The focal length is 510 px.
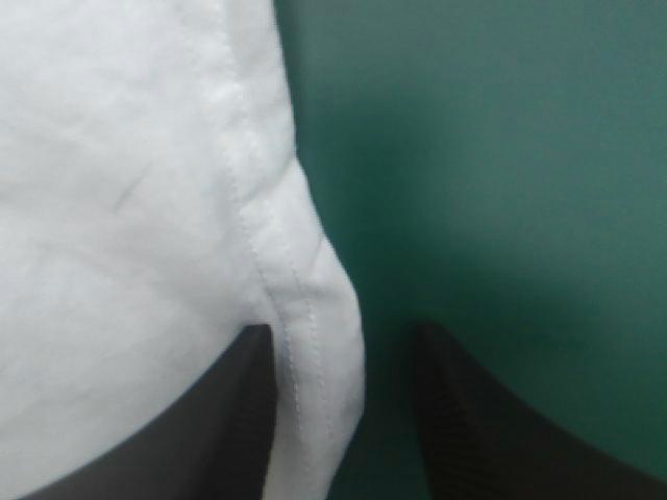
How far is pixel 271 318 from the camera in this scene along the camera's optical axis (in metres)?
0.110

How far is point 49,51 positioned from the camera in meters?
0.103

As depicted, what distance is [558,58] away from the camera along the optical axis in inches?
3.82

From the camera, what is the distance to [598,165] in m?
0.100

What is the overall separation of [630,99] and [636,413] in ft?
0.212

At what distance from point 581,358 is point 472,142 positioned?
2.00 inches

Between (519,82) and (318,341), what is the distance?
65 mm

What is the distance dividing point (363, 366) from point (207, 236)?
0.143ft

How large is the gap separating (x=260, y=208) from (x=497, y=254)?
0.161ft

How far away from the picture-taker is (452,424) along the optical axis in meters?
0.086

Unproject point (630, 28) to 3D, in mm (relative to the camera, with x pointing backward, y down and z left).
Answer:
(-95, -36, -54)

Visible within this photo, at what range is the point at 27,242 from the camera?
107 mm

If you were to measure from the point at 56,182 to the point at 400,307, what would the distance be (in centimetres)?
7.5

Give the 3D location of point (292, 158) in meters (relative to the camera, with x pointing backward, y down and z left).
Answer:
(-0.104, -0.014, 0.008)

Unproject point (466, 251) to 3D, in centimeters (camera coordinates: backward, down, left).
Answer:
(-10.6, 0.5, -2.7)

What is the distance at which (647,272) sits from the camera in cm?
10.3

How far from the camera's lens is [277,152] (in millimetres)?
102

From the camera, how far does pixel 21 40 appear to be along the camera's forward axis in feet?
0.335
